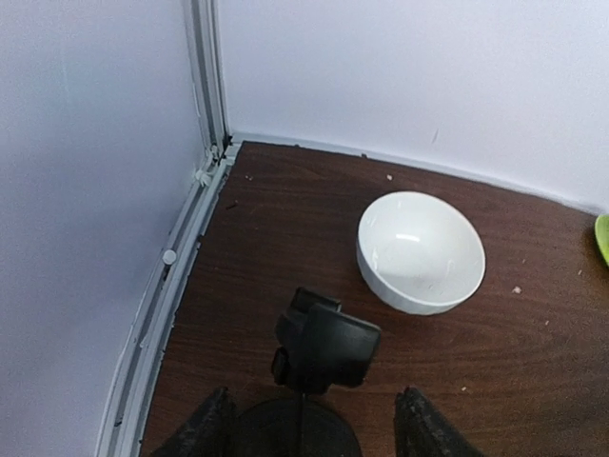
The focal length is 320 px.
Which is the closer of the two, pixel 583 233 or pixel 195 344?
pixel 195 344

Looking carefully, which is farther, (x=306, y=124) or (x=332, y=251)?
(x=306, y=124)

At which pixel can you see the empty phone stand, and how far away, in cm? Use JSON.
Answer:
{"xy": [324, 346], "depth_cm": 10.0}

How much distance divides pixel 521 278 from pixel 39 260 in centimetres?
47.3

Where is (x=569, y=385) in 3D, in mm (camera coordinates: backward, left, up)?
(-253, -286, -164)

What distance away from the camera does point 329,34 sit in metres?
0.324

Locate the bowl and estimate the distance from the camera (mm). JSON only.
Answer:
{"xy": [421, 251], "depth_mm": 310}

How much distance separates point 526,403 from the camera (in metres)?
0.244

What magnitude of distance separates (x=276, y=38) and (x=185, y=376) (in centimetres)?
37.7

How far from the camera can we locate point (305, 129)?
17.26 inches

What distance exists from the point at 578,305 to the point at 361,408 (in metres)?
0.317

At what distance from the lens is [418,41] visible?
313 millimetres

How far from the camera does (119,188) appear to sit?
256 mm

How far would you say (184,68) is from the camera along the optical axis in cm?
32.3

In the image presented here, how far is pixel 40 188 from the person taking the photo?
0.158 m

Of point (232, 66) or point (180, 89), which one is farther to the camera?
point (232, 66)

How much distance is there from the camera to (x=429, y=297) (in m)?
0.284

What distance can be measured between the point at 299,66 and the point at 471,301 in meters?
0.342

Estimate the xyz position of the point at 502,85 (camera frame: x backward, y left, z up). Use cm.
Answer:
(-33.0, -24.3, 19.6)
